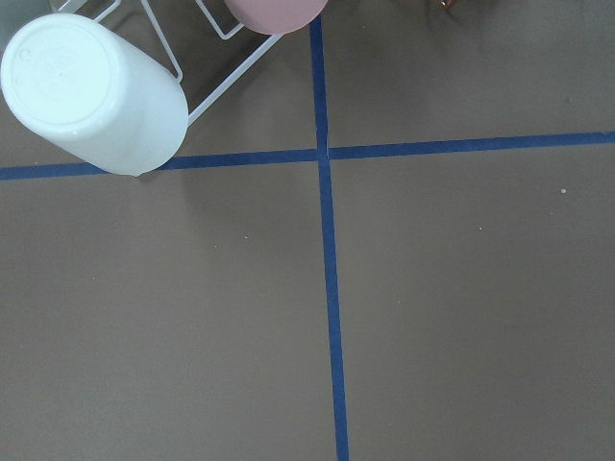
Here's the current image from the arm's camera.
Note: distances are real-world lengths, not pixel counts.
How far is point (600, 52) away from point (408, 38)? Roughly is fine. About 16cm apart.
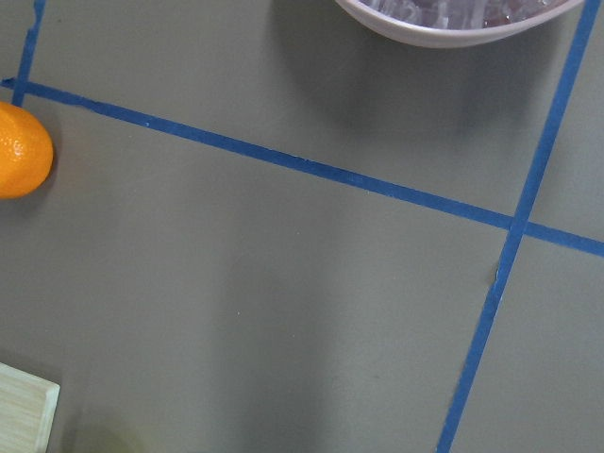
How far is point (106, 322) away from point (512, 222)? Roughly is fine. About 32cm apart.
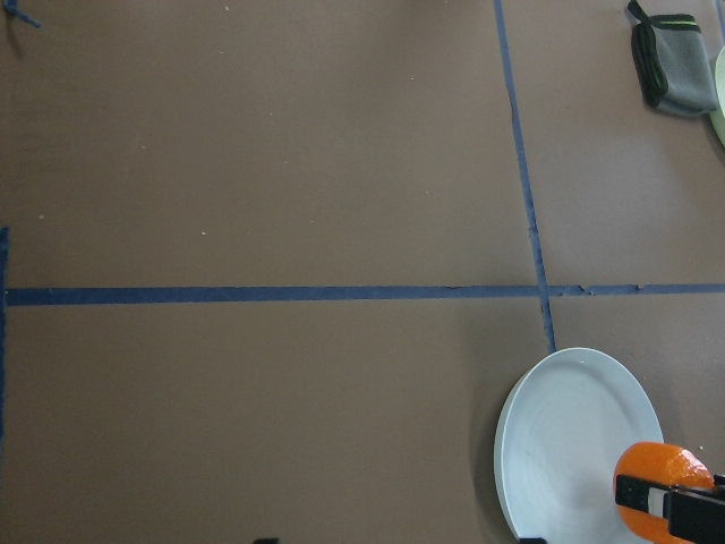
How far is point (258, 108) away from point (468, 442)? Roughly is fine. About 29cm apart.
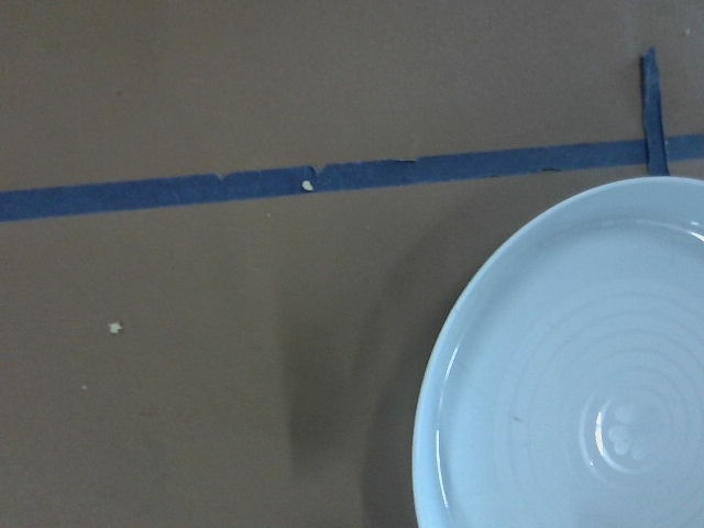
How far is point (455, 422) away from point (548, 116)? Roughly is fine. About 12cm apart.
